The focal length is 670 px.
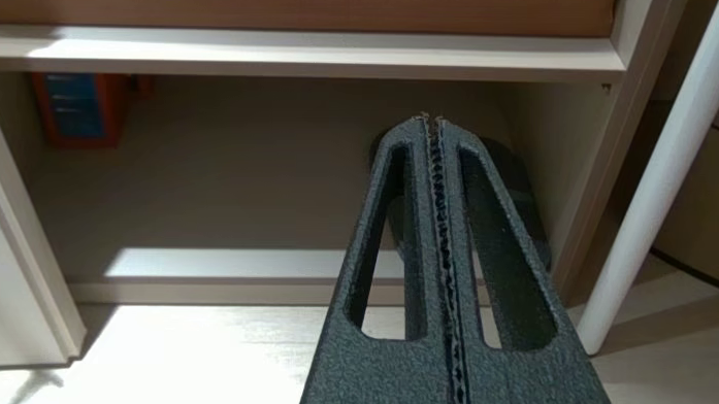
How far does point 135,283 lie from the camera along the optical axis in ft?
3.04

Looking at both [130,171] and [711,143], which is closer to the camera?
[711,143]

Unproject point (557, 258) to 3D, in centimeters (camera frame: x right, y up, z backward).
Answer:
(26.8, -7.6, -89.9)

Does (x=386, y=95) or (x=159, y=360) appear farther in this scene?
(x=386, y=95)

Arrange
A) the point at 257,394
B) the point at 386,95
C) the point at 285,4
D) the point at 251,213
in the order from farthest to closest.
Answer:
the point at 386,95 > the point at 251,213 > the point at 257,394 > the point at 285,4

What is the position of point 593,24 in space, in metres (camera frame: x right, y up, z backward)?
(0.252, 0.191, -0.704)

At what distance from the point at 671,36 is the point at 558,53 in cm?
11.0

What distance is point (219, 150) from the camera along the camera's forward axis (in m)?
1.08

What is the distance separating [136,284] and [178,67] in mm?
382

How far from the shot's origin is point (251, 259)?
94.2 centimetres

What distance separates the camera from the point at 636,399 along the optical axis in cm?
87.8

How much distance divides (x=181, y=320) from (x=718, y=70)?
2.397ft

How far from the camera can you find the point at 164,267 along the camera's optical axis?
3.038 feet

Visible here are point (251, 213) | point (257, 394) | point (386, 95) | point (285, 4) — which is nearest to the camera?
point (285, 4)

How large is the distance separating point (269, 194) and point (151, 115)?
27.8 cm

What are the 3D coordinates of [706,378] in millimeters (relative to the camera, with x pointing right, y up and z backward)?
(469, -240, -897)

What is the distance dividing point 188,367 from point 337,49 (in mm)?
477

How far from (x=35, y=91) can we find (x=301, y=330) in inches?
21.77

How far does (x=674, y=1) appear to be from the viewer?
622 mm

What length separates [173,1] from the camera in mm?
674

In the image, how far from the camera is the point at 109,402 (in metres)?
0.85

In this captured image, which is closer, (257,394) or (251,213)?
(257,394)

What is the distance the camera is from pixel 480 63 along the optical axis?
680mm
